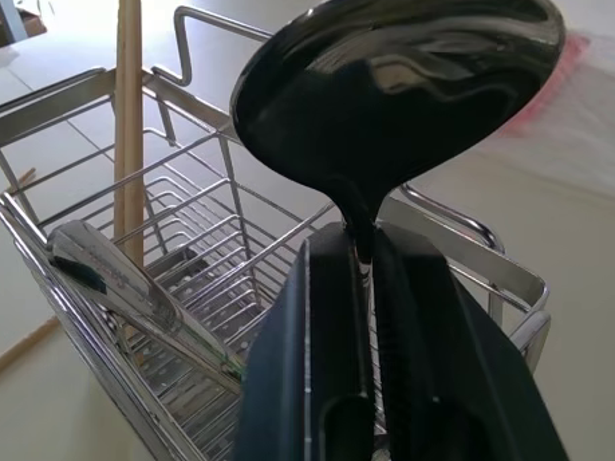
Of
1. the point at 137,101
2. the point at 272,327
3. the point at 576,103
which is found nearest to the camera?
the point at 272,327

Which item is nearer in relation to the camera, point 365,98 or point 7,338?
point 365,98

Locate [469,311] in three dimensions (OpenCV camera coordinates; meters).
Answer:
(0.022, 0.011, 0.075)

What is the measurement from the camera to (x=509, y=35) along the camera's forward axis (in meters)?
0.088

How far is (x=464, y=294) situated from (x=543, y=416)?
0.021 meters

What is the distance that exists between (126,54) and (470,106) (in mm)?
188

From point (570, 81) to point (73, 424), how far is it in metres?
0.447

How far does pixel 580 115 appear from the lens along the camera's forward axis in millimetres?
416

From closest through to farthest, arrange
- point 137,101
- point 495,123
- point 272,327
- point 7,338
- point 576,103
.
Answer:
point 272,327 → point 495,123 → point 137,101 → point 7,338 → point 576,103

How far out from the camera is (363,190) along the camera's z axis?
0.328 ft

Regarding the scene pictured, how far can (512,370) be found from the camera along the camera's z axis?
0.068 m

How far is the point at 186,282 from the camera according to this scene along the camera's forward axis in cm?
29.9

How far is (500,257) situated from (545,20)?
65mm

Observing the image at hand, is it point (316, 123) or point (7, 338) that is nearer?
point (316, 123)

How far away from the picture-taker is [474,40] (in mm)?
88

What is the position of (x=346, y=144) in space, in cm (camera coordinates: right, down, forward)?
(0.7, -1.6, 9.5)

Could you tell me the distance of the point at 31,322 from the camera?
0.317 meters

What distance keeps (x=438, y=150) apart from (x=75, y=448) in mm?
239

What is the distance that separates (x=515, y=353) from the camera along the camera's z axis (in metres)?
0.071

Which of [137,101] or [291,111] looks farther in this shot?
[137,101]

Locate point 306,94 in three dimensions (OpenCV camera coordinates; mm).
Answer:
(0, -23, 91)

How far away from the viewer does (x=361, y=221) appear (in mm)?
102

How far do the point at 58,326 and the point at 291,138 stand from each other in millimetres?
273
